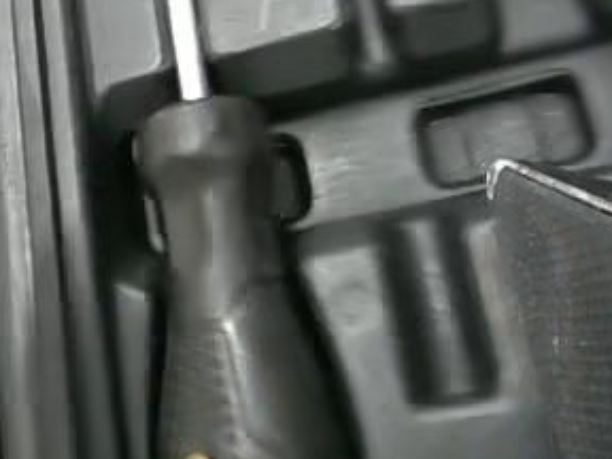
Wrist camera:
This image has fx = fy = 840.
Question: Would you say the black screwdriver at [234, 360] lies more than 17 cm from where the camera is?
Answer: No.

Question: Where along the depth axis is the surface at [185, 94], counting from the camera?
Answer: Around 11.7 cm.

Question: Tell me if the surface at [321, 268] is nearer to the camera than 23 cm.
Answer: Yes.

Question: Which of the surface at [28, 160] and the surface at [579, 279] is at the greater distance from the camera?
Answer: The surface at [28, 160].

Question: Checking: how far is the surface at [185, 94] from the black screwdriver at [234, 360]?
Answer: Around 3.8 cm.

